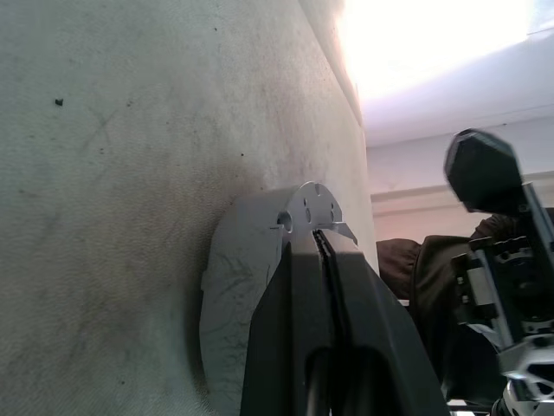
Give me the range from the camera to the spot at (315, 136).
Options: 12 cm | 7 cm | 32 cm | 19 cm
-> 32 cm
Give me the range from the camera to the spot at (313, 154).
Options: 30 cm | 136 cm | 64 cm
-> 30 cm
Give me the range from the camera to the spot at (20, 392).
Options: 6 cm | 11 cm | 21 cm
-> 6 cm
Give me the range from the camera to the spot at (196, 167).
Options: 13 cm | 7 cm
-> 13 cm
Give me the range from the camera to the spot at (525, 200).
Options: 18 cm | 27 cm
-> 18 cm
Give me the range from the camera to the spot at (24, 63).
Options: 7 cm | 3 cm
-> 7 cm
